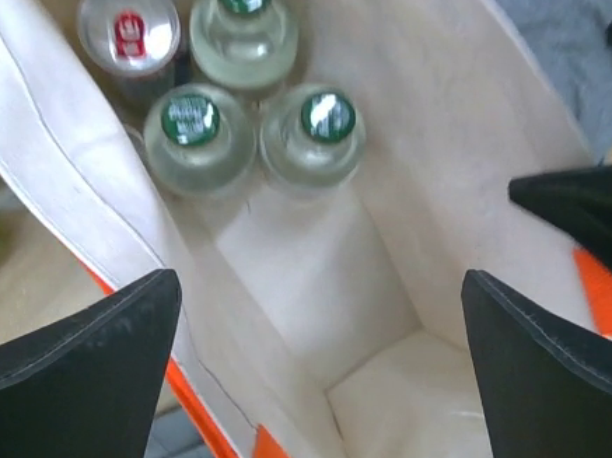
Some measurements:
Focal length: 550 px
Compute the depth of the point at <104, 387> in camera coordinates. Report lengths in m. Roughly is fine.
0.11
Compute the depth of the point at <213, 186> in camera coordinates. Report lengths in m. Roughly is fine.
0.31
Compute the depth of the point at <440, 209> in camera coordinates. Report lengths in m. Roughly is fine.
0.31
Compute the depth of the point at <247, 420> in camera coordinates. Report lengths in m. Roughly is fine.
0.20
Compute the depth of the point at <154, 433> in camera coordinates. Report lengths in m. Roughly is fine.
0.40
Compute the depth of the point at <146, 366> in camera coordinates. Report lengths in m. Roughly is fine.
0.13
